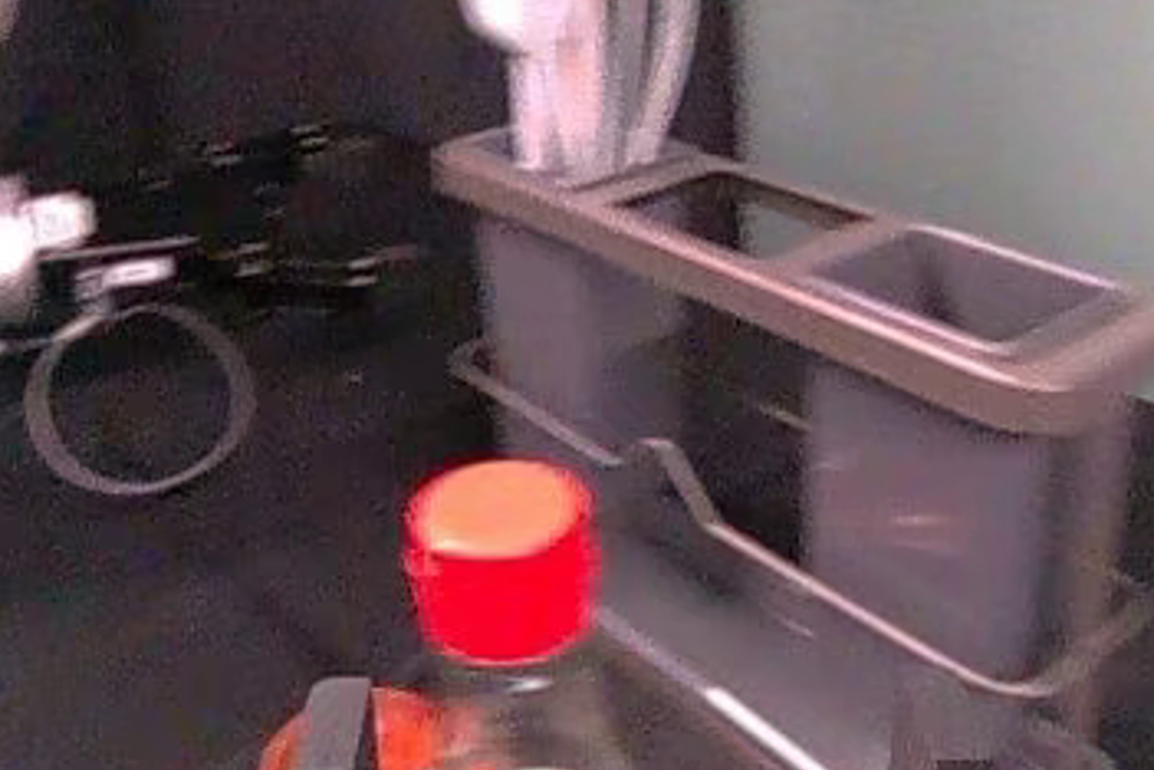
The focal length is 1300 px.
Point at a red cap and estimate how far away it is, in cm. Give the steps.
Position in the image: (501, 554)
Edges: (501, 462), (501, 663)
Size in pixels = 663 − 462 = 201 px
Real size ≈ 3.5 cm
Depth = focal length × real size ÷ size in pixels = 1300 × 3.5 ÷ 201 = 22.6 cm
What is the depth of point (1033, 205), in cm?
92.9
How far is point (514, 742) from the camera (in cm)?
22.7
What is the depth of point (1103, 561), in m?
0.303
